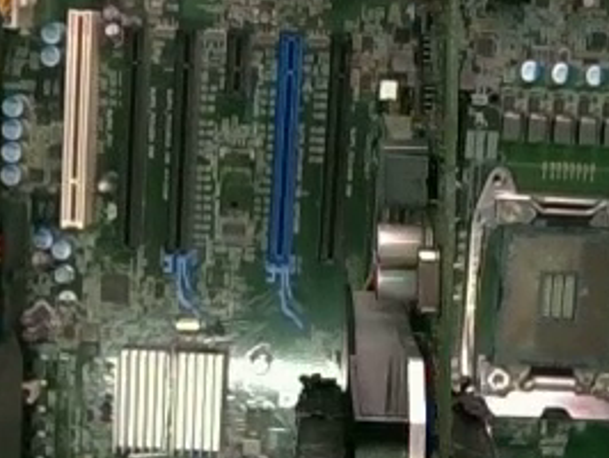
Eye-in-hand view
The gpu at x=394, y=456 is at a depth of 0.131m.
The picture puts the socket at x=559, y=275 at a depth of 0.370m.
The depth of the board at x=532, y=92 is 0.358m.
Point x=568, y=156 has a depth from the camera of 0.362m.
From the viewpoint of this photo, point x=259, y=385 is 0.382m away.
